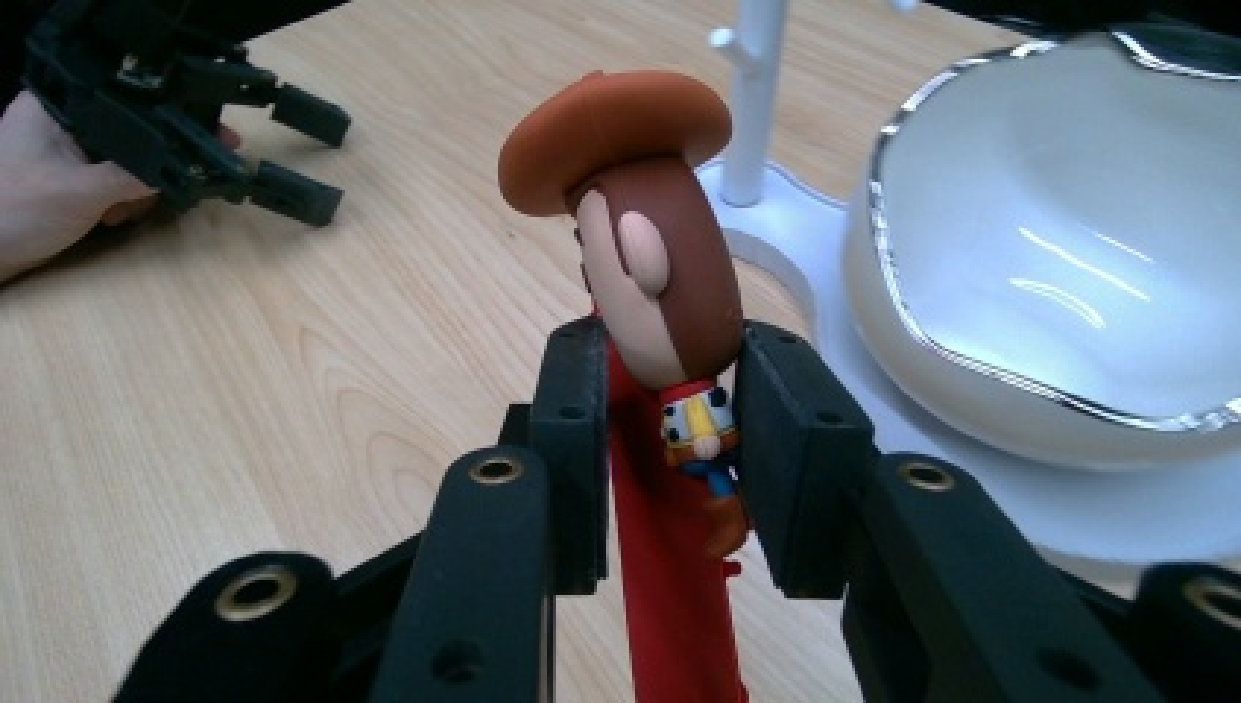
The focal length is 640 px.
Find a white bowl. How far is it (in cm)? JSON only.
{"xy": [1046, 247], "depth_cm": 24.4}
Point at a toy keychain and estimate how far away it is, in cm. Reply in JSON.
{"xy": [604, 150], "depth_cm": 9.3}
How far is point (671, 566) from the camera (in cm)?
9.6
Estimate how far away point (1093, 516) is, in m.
0.199
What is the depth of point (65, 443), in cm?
26.2
